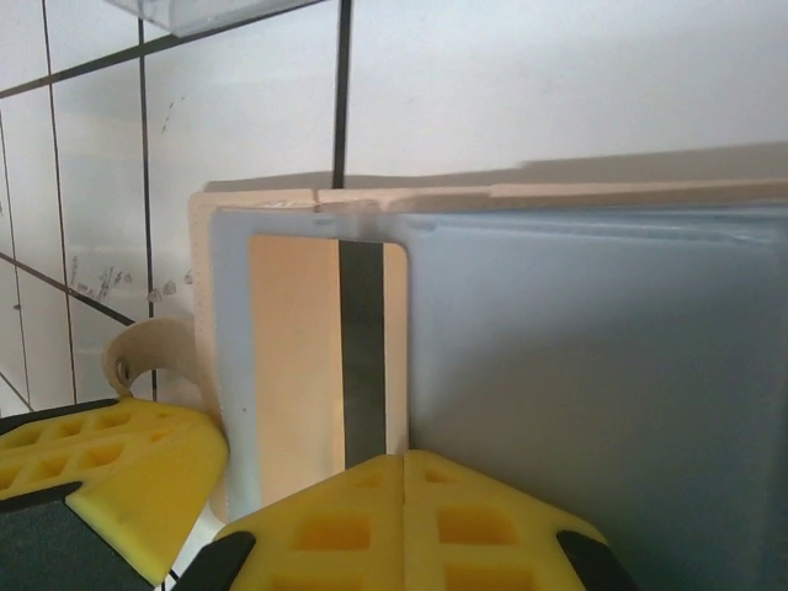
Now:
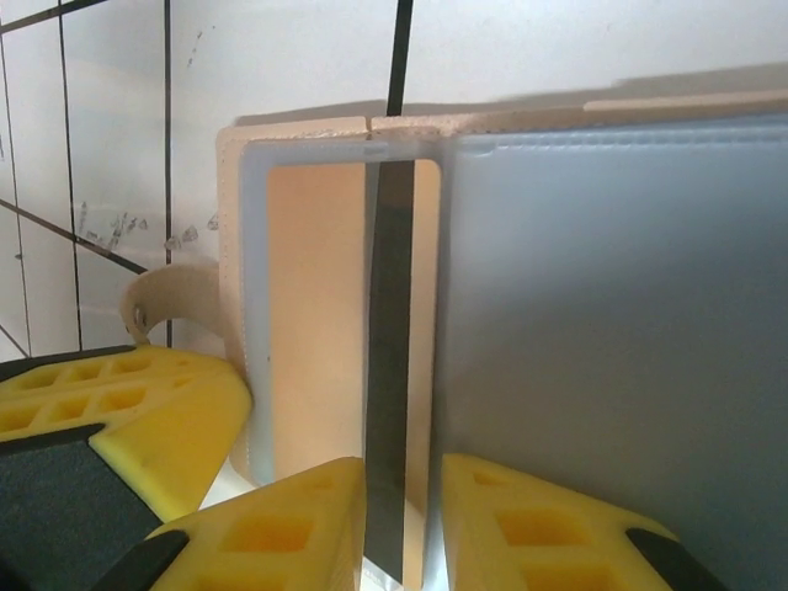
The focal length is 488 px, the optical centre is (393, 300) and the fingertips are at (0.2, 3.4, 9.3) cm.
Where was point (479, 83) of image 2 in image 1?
[407, 157]
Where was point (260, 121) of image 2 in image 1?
[225, 188]
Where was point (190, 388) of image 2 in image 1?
[166, 441]
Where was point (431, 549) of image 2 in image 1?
out of view
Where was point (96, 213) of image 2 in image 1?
[86, 267]
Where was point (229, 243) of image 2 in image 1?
[203, 298]
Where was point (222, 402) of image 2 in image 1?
[198, 453]
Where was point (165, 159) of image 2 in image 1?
[145, 219]
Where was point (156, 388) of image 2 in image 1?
[134, 443]
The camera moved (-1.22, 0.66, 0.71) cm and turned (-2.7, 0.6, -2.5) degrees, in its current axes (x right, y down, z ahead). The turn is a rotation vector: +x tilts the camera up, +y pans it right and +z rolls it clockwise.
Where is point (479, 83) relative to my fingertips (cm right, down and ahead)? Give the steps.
Match in image 1: (407, 157)
Lens distortion: small
Without the rotation = (407, 157) rotated by (2.7, -0.6, 2.5) degrees = (409, 132)
Parallax in x = 409 - 479 = -70 px
Pixels from centre = 409 - 393 = 16 px
Depth = (focal length · move right - pixels from centre · move ahead) / parallax = (488 · (-1.22) - 16 · 0.71) / (-70) = (-595.36 - 11.36) / (-70) = -606.72 / (-70) = 8.7 cm
Right of the camera = (x - centre x) · depth / focal length = (479 - 393) · 8.7 / 488 = 1.5 cm
Down from the camera = (y - centre y) · depth / focal length = (83 - 300) · 8.7 / 488 = -3.9 cm
Offset = (right, down, depth) - fingertips = (1.5, -3.9, 8.7) - (0.2, 3.4, 9.3) = (1.3, -7.3, -0.6) cm
If I closed now, would that point be between the fingertips? no
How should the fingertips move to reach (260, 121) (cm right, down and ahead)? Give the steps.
Match in image 1: (225, 188)
Lens distortion: small
Without the rotation = (225, 188) rotated by (2.7, -0.6, 2.5) degrees = (223, 156)
Parallax in x = 223 - 260 = -37 px
Pixels from centre = 223 - 393 = -170 px
Depth = (focal length · move right - pixels from centre · move ahead) / parallax = (488 · (-1.22) - (-170) · 0.71) / (-37) = (-595.36 - (-120.7)) / (-37) = -474.66 / (-37) = 12.8 cm
Right of the camera = (x - centre x) · depth / focal length = (260 - 393) · 12.8 / 488 = -3.5 cm
Down from the camera = (y - centre y) · depth / focal length = (121 - 300) · 12.8 / 488 = -4.7 cm
Offset = (right, down, depth) - fingertips = (-3.5, -4.7, 12.8) - (0.2, 3.4, 9.3) = (-3.7, -8.1, 3.5) cm
If I closed now, would that point be between the fingertips? no
